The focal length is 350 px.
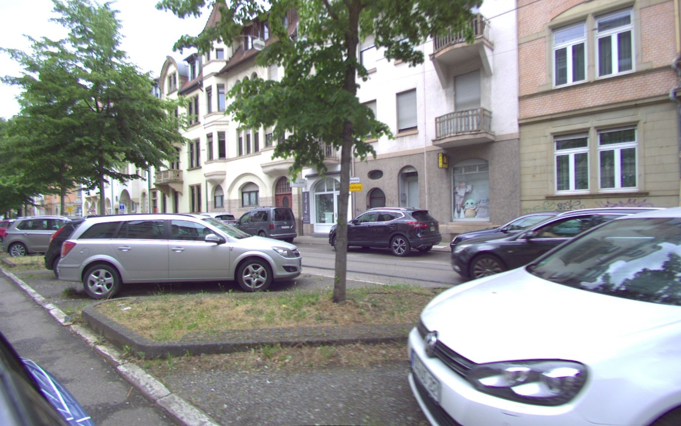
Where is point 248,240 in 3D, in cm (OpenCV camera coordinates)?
(-160, 51, 652)

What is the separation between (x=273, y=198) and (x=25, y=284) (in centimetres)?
1573

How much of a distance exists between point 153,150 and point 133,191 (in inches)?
1215

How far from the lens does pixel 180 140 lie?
1370 centimetres

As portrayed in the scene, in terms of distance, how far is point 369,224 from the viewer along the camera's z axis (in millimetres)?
12380

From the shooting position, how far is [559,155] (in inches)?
505

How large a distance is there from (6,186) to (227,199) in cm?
1287

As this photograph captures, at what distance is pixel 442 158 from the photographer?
14450 millimetres

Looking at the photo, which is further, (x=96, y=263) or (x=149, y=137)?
(x=149, y=137)

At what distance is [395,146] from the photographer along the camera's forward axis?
55.1 feet

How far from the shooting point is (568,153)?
41.5ft

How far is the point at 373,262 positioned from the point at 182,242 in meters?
5.89

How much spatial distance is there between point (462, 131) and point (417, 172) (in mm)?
6049

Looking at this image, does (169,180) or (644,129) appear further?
(169,180)

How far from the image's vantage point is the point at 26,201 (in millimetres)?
23669

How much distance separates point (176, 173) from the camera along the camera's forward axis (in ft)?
104

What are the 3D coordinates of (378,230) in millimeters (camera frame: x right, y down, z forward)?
(1487, 628, 12102)

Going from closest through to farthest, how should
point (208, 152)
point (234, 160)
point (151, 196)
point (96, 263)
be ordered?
point (96, 263)
point (234, 160)
point (208, 152)
point (151, 196)

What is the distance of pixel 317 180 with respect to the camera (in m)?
20.4

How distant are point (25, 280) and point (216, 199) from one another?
2033 cm

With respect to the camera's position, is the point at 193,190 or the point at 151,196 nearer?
the point at 193,190

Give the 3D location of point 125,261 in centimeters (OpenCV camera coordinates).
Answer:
(-367, 85, 618)

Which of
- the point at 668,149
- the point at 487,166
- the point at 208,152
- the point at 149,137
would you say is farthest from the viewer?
the point at 208,152
